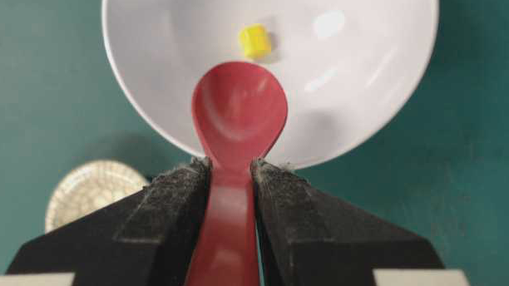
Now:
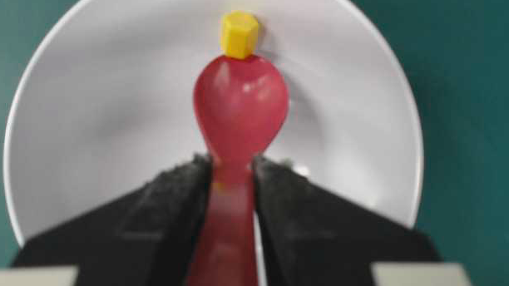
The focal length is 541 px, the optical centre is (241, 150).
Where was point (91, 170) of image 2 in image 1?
[161, 25]
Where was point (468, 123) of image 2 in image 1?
out of view
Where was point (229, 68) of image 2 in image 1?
moved
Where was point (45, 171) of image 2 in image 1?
[127, 17]
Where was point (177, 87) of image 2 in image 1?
out of view
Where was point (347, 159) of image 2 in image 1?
[373, 14]
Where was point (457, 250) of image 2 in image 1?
[471, 104]
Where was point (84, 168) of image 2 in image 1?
[156, 22]
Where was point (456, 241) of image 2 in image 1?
[469, 96]
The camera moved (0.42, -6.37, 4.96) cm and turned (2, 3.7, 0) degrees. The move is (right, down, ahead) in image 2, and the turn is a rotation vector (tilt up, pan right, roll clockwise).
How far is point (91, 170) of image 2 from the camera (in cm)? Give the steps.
Same point in image 1: (161, 25)
Lens distortion: small
Without the rotation = (161, 25) rotated by (-2, -3.7, 0) degrees = (126, 43)
Parallax in y = 43 - 170 = -127 px
Pixels from centre = 43 - 150 = -107 px
Depth = (focal length * move down - pixels from centre * move ahead) / parallax = (541 * (-6.37) - (-107) * 4.96) / (-127) = (-3446.17 - (-530.72)) / (-127) = -2915.45 / (-127) = 23.0 cm
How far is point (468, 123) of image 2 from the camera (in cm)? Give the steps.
Same point in image 1: out of view, so can't triangulate
Depth by eye ≈ 26.9 cm
